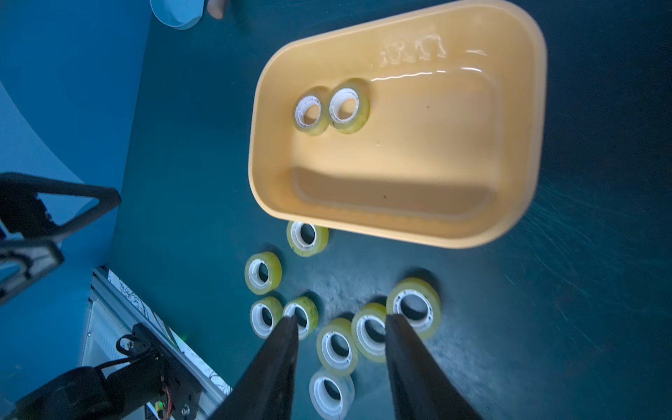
(1) From the jaws, how far left or right is the tape roll located at 411,286, in inches? Round it. Format: JSON Count right as positive.
Solution: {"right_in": 3}
(2) In gripper-forward terms, how far away is the tape roll located at 411,286 from the tips, in inches? Round it. Format: JSON
Solution: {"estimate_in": 4}
